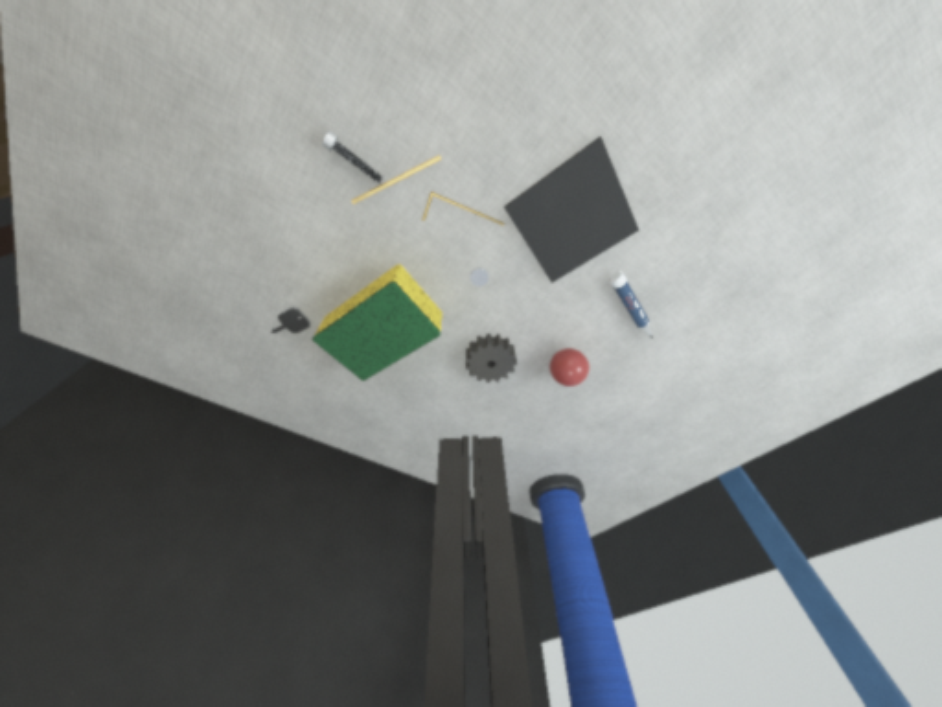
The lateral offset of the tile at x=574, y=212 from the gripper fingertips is 0.095 m to the right.
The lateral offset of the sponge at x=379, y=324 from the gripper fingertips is 0.079 m to the left.
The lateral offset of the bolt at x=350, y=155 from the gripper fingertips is 0.085 m to the left.
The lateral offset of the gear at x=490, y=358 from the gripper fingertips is 0.027 m to the right.
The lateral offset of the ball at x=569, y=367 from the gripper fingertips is 0.108 m to the right.
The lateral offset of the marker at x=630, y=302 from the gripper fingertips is 0.163 m to the right.
